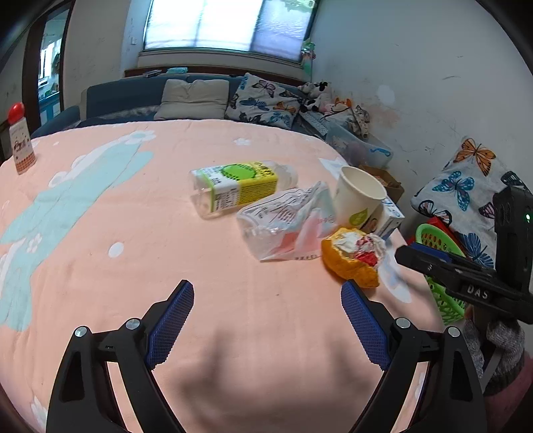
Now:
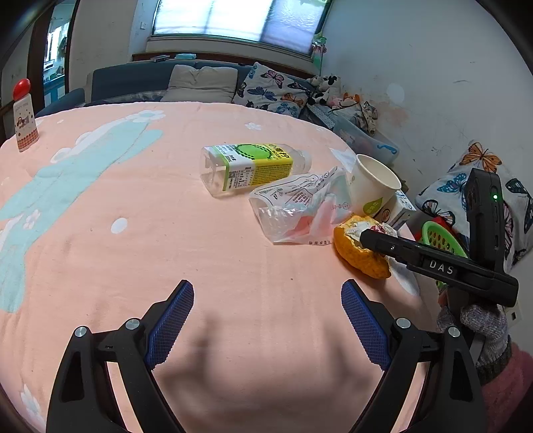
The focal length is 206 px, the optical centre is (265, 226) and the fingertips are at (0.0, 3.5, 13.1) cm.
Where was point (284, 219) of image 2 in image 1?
[268, 238]
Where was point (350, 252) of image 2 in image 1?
[338, 263]
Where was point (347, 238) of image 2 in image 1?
[335, 250]
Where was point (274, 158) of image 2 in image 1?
[259, 177]
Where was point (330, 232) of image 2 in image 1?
[317, 246]
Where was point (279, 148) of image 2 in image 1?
[265, 166]
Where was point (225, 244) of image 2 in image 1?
[213, 264]
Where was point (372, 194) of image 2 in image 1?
[357, 205]
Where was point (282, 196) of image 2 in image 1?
[267, 214]
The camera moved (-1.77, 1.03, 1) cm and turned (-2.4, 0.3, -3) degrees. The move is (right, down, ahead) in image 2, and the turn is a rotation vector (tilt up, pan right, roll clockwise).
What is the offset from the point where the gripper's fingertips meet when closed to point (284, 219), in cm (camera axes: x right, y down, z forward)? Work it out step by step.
In image 1: (268, 238)
Lens distortion: too large to triangulate
Depth by eye ≈ 21.2 cm
Right of the camera = (x − centre x) × depth ÷ focal length = (284 − 265) × 21.2 ÷ 206 = 2.0 cm
Down from the camera = (y − centre y) × depth ÷ focal length = (219 − 226) × 21.2 ÷ 206 = -0.7 cm
Offset = (right, down, depth) − fingertips = (2.0, -0.7, 21.2) − (0.0, 3.5, 13.1) = (2.0, -4.2, 8.1) cm
Is that point where the fingertips would close? no
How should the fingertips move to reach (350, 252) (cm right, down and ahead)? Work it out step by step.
In image 1: (338, 263)
Lens distortion: too large to triangulate
Depth by eye ≈ 20.3 cm
Right of the camera ≈ 9.0 cm
Down from the camera ≈ 2.7 cm
Offset = (right, down, depth) − fingertips = (9.0, 2.7, 20.3) − (0.0, 3.5, 13.1) = (9.0, -0.8, 7.2) cm
Is that point where the fingertips would close? no
